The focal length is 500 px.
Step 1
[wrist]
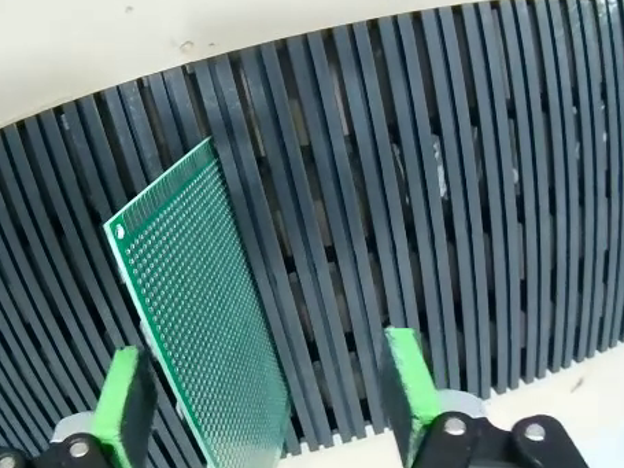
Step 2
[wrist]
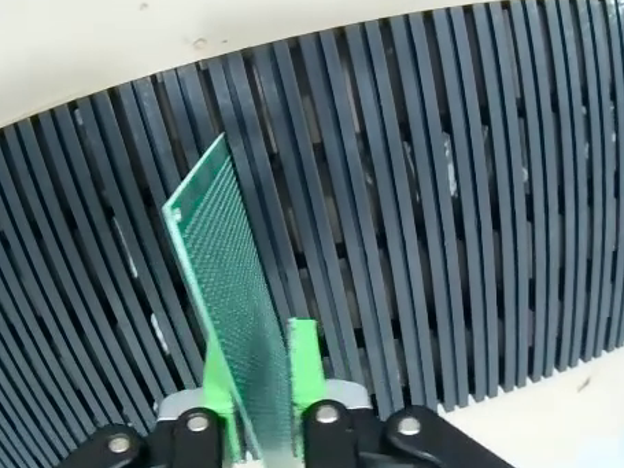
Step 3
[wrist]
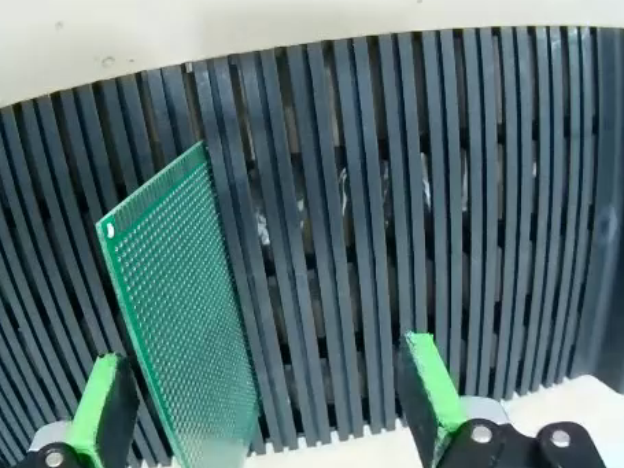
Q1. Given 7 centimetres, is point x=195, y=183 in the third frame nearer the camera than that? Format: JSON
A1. {"answer": false}

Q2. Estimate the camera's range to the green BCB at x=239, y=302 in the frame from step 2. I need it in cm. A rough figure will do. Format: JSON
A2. {"answer_cm": 14}

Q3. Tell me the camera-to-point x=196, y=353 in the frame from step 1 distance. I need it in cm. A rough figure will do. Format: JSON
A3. {"answer_cm": 13}

